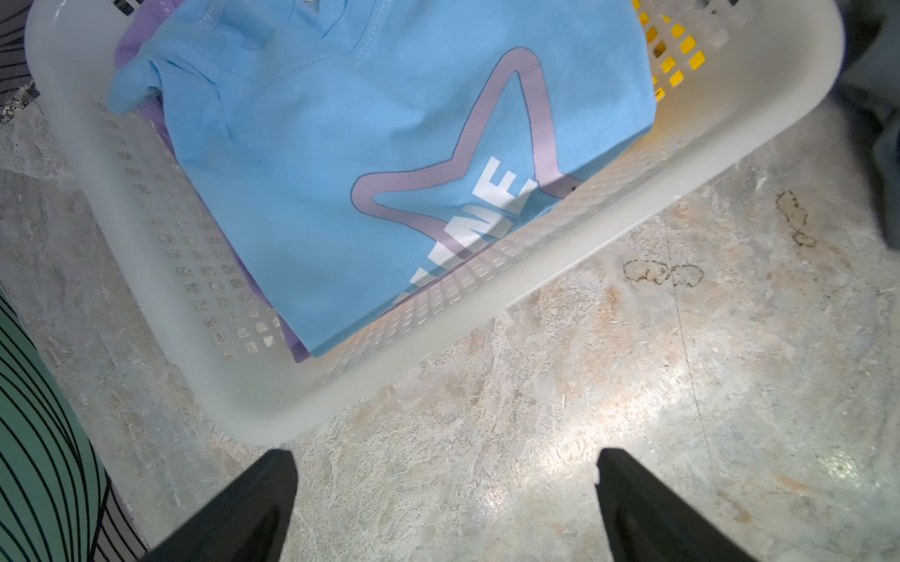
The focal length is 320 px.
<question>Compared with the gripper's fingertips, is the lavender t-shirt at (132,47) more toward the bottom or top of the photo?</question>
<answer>top</answer>
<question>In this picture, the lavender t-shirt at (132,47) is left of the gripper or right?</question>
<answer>left</answer>
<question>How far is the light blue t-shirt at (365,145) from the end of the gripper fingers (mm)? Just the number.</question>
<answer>168</answer>
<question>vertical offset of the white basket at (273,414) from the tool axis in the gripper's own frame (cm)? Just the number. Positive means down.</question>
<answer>3.9</answer>
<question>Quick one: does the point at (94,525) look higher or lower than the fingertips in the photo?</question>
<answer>lower</answer>
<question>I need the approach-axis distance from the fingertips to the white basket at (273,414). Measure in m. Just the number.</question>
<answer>0.052</answer>
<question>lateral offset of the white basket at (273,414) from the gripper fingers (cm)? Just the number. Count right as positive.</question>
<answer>-8.7</answer>
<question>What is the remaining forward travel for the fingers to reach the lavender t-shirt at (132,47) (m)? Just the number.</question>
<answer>0.158</answer>
